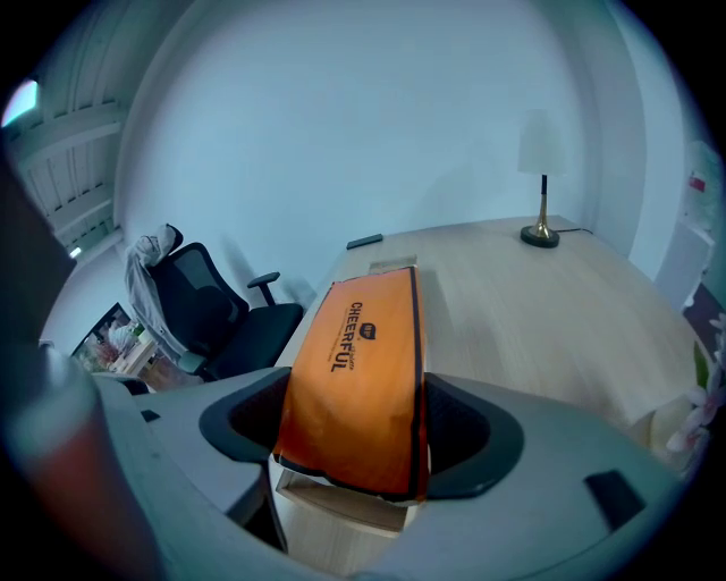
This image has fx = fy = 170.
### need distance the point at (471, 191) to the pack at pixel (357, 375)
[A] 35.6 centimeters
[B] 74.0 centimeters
B

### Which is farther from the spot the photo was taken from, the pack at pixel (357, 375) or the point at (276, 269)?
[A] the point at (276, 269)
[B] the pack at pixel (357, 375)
A

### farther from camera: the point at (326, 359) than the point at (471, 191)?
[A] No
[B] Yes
A

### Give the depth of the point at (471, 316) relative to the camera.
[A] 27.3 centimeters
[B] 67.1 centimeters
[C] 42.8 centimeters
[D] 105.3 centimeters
A

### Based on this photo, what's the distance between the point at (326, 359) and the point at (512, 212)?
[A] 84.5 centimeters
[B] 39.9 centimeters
A

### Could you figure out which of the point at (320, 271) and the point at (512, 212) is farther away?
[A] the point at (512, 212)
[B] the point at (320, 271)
B

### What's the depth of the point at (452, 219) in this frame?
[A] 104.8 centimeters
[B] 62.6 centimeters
B

